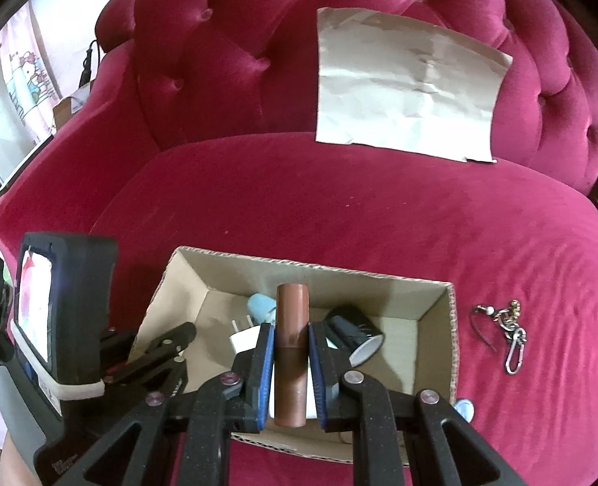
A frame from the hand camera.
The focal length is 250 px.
1. Camera distance of the brown cylindrical tube at (292, 329), in cm? Roughly is fine. Spell it out.
Eleven centimetres.
2. How far is the surface at (189, 78) from where the picture was taken, in cm? Roughly is fine. Spell it out.
Thirty-eight centimetres.
3. Could you check which is nearer to the camera, the surface at (401, 199) or the surface at (317, 384)?
The surface at (317, 384).
4. How far away from the viewer does the surface at (479, 394) sit, in cm? Roughly is fine. Spell it out.
Fifteen centimetres.
5. How much distance separates the camera from the surface at (404, 150), in cm? Roughly is fine. Spell it out.
Thirty-four centimetres.
6. Given the surface at (142, 259) and the surface at (207, 203), return the one closer to the camera.
The surface at (142, 259).
